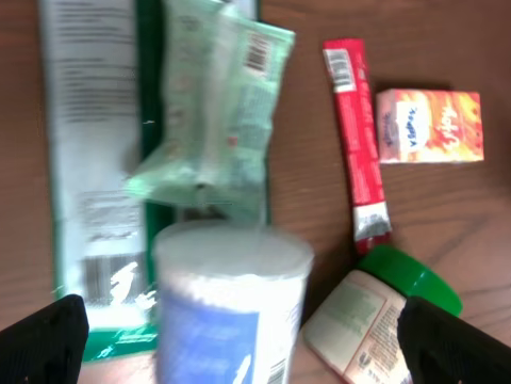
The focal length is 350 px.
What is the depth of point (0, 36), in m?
0.205
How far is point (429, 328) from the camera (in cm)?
8.2
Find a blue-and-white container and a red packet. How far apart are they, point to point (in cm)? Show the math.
Blue-and-white container: pixel (233, 268), depth ≈ 15.1 cm
Red packet: pixel (345, 51), depth ≈ 25.4 cm
Difference across the image ≈ 15.8 cm
Depth difference = 25.4 − 15.1 = 10.3 cm
Total distance = √(difference across the image² + depth difference²) = √(15.8² + 10.3²) = 18.9 cm
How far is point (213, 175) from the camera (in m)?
0.197
